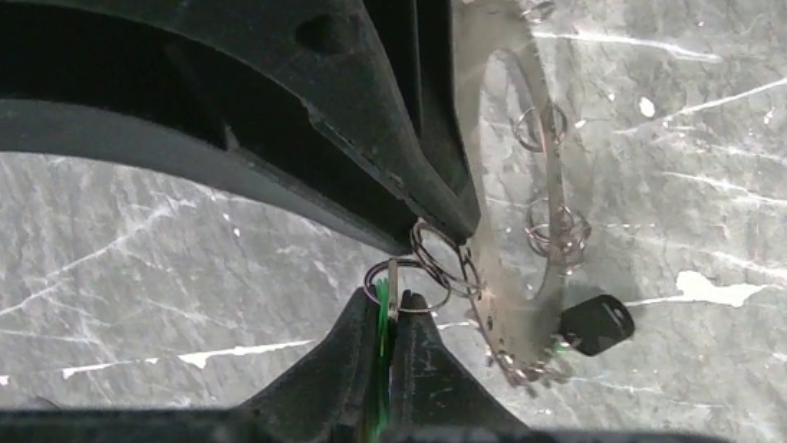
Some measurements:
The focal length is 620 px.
The black-headed key @ (596,324) doesn't move. Which way, right or left, does the green-headed key @ (384,330) need to travel in the image to reach it? Format: JSON
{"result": "right"}
Quick check: is the black-headed key @ (596,324) narrow enough for fingers that open to 0.6 inches? Format: JSON
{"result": false}
With the black-headed key @ (596,324) as the destination, does the green-headed key @ (384,330) travel closer to the camera or farther from the camera? Format: JSON
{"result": "farther"}
